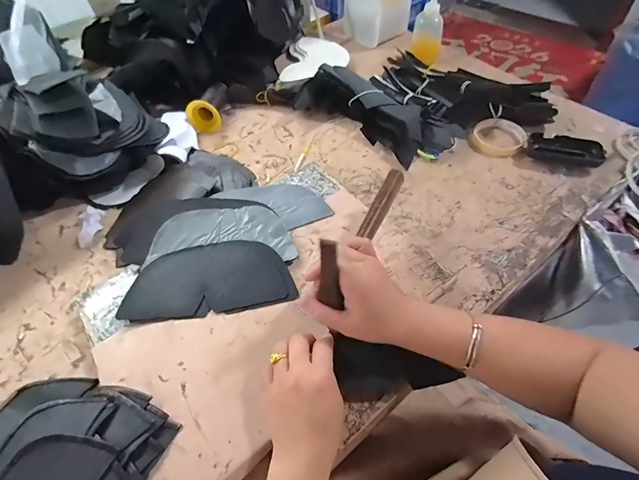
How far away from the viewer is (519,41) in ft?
7.065

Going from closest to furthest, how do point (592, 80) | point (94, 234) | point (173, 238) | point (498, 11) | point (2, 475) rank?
point (2, 475)
point (173, 238)
point (94, 234)
point (592, 80)
point (498, 11)

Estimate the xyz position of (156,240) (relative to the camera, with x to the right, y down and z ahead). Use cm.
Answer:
(-22.4, 0.0, 48.4)

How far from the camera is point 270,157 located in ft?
2.060

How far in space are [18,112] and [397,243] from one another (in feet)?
1.819

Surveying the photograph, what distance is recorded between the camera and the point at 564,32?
2004 mm

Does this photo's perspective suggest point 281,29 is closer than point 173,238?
No

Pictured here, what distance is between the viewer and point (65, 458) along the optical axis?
33.2 cm

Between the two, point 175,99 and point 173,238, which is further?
point 175,99

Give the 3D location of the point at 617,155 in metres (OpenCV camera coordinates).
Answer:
(0.481, -0.136, 0.559)

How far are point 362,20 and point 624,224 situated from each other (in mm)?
674

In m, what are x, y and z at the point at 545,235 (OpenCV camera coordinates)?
(0.316, -0.006, 0.487)

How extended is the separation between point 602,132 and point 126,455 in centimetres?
81.4

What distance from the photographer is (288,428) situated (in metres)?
0.321

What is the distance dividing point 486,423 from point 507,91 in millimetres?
512

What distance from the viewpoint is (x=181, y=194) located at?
1.717ft

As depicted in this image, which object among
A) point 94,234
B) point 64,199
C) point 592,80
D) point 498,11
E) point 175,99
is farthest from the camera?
point 498,11

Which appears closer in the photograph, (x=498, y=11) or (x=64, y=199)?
(x=64, y=199)

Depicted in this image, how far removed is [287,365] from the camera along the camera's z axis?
34.5cm

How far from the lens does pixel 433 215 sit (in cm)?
52.6

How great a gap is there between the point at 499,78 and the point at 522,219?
1.186ft

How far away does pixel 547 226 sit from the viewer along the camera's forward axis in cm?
49.3

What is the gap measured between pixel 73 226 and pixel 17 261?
8.6 cm
